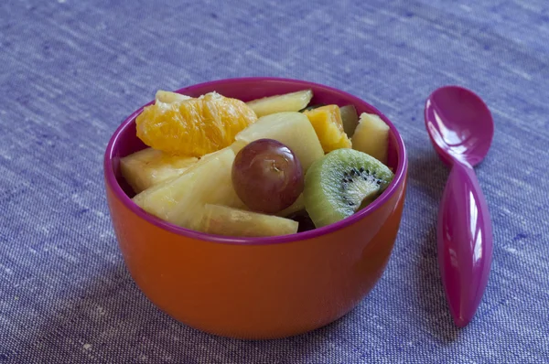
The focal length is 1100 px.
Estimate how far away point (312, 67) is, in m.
0.580
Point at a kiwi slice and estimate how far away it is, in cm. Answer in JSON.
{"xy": [343, 185], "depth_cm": 39.0}
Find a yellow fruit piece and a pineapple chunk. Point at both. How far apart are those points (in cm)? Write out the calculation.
Yellow fruit piece: pixel (193, 123), depth ≈ 40.2 cm
Pineapple chunk: pixel (193, 191), depth ≈ 37.9 cm
Difference in the image plane ≈ 2.5 cm
Depth difference = 40.2 - 37.9 = 2.3 cm
Straight-line distance = √(difference in the image plane² + depth difference²) = √(2.5² + 2.3²) = 3.4 cm
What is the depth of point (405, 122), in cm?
53.3
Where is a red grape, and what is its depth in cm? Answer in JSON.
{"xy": [267, 176], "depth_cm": 37.3}
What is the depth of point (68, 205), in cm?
47.1
